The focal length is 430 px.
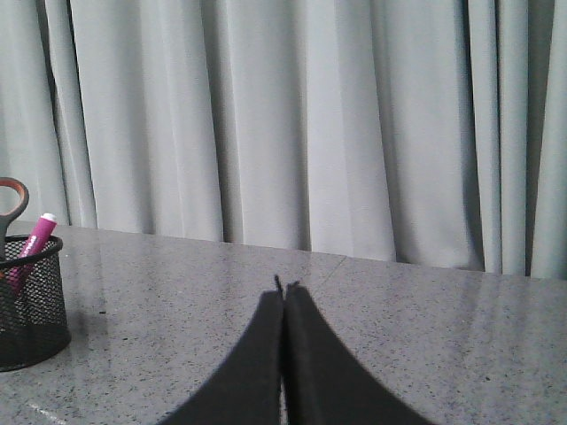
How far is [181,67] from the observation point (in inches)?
26.47

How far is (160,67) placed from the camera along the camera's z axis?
74.5 cm

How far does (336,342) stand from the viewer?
0.276 ft

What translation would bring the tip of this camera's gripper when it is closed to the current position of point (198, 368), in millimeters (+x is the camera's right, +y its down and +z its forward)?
(-75, 106, 245)

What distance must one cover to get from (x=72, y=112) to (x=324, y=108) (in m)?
0.475

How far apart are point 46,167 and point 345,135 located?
59.6 cm

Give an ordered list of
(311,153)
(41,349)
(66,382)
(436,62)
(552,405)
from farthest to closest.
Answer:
(311,153)
(436,62)
(41,349)
(66,382)
(552,405)

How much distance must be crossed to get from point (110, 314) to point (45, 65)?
572mm

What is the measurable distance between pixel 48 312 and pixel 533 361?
0.418m

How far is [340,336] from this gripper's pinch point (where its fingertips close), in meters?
0.312

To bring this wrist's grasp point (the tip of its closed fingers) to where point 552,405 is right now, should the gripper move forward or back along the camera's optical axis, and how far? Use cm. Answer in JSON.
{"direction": "forward", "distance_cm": 19.2}

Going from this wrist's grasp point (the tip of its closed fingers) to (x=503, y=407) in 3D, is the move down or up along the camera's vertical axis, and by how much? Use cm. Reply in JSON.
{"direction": "down", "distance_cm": 11.3}

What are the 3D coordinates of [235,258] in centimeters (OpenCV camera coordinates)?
(-7.6, 8.1, 63.7)

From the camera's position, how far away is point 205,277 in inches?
22.29

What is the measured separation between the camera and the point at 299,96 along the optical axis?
65.8cm

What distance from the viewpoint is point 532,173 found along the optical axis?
1.809 ft

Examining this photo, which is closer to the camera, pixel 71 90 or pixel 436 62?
pixel 436 62

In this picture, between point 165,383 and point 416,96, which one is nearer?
point 165,383

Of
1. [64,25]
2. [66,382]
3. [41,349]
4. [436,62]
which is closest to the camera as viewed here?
[66,382]

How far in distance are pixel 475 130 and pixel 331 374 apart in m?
0.552

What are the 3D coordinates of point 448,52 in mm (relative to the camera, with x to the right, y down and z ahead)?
(204, -190, 551)

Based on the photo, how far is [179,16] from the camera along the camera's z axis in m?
0.657

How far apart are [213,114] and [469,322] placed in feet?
1.595

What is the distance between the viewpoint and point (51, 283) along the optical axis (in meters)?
0.384

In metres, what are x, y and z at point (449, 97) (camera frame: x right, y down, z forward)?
(0.210, -0.136, 0.564)

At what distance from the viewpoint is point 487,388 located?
1.088 ft
